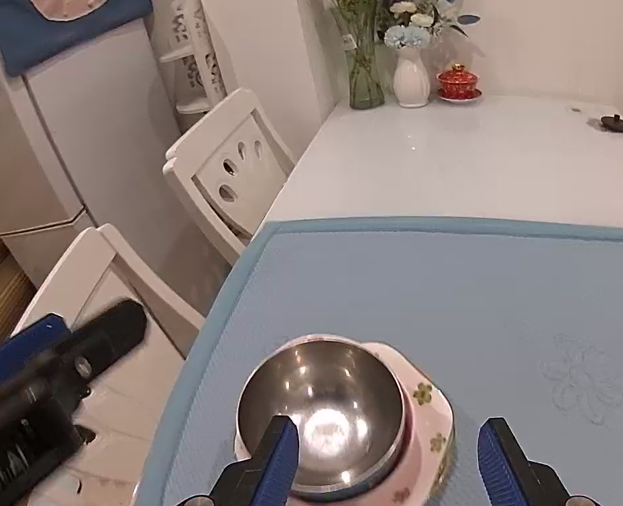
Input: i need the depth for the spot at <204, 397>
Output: 43.6 cm
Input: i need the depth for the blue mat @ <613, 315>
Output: 38.3 cm
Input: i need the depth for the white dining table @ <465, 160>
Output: 72.5 cm
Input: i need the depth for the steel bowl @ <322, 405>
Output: 29.0 cm
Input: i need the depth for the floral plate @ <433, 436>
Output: 30.2 cm
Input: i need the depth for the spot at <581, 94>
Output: 88.5 cm
